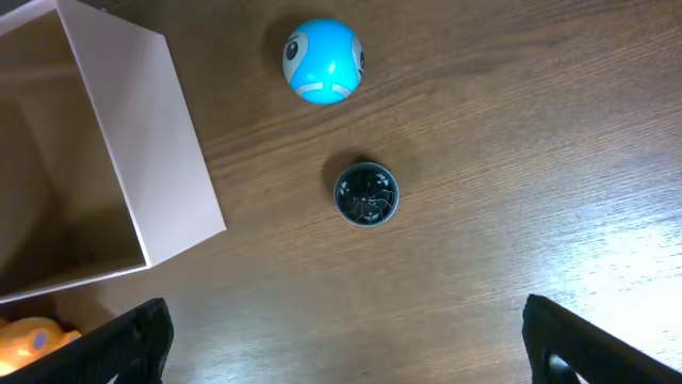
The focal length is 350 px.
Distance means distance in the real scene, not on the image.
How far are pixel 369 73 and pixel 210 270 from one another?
24.2cm

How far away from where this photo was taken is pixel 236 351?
35.5 centimetres

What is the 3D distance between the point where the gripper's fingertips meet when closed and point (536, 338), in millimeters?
51

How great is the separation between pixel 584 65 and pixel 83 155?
0.459 metres

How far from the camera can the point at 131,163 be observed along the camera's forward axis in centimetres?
23.9

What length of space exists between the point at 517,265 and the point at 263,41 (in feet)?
0.940

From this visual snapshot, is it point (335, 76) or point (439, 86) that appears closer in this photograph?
point (335, 76)

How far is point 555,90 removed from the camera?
260 millimetres

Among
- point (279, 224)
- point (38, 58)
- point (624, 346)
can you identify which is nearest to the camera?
point (624, 346)

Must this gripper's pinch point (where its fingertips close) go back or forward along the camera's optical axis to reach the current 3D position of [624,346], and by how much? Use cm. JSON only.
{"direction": "back", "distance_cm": 3.0}

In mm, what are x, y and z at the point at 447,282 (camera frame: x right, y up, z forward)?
(95, -79, 300)

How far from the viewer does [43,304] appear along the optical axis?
399 mm

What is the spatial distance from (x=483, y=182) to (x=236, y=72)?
0.233 metres

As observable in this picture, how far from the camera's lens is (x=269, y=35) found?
29.6 centimetres

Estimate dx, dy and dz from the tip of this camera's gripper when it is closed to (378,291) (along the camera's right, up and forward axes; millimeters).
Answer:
(37, -57, 219)

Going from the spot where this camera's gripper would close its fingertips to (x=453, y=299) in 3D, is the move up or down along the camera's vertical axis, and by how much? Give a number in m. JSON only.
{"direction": "down", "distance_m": 0.060}

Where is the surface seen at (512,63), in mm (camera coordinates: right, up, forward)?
(133, 97, 263)

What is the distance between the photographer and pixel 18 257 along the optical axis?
12.67 inches

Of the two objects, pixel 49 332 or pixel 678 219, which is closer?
pixel 678 219

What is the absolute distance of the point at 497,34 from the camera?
0.261 meters

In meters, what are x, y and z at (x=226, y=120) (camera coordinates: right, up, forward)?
(-0.102, 0.065, 0.316)

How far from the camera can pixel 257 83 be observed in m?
0.305

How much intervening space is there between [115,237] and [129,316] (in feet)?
1.103

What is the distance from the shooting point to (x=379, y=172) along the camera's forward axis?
273 mm

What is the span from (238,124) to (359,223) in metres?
0.143

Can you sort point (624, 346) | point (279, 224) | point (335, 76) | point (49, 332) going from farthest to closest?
point (49, 332), point (279, 224), point (335, 76), point (624, 346)
